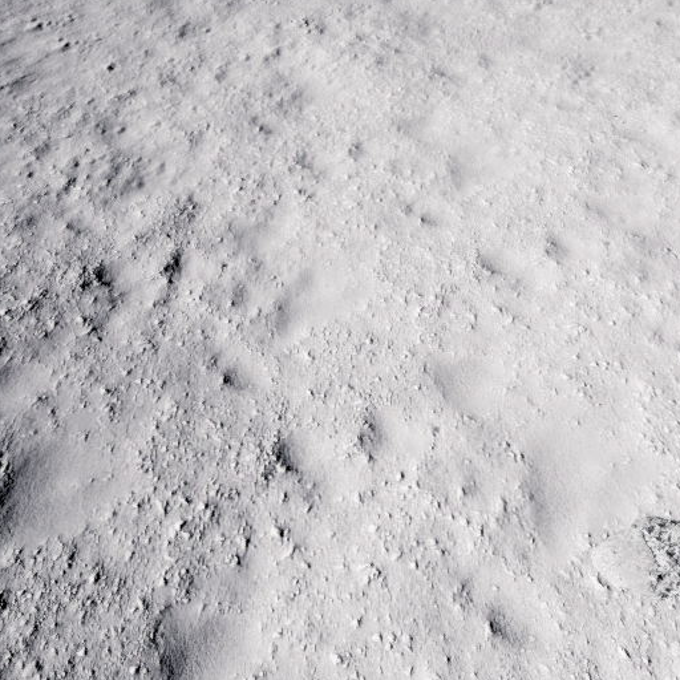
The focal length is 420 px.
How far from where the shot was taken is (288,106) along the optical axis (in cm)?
951

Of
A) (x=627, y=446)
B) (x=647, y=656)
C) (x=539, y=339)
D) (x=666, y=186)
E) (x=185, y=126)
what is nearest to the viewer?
(x=647, y=656)

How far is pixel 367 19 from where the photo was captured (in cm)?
1151

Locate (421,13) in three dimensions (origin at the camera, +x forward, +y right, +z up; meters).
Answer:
(11.49, 2.14, 8.39)

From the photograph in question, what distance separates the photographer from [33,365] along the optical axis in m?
5.70

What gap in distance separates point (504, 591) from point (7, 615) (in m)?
4.83

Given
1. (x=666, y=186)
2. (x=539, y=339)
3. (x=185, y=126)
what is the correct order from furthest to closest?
(x=185, y=126), (x=666, y=186), (x=539, y=339)

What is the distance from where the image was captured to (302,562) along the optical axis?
172 inches

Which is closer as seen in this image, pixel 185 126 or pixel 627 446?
pixel 627 446

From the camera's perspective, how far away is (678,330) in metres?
5.52

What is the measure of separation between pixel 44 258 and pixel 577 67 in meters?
11.0

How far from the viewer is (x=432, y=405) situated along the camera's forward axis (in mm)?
5301

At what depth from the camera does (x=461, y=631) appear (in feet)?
12.7

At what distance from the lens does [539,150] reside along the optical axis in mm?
7956

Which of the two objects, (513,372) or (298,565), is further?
(513,372)

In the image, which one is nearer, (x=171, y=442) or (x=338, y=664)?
(x=338, y=664)

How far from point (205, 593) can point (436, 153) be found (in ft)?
26.1

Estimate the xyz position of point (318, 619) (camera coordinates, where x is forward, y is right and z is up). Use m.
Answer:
(4.04, -0.21, -2.77)

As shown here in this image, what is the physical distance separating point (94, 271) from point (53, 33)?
25.8ft

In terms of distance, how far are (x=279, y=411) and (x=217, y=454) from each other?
3.03 ft

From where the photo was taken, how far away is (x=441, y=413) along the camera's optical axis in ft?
17.1

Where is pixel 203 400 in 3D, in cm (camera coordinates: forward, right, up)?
(554, -176, -80)

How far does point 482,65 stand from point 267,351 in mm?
8433
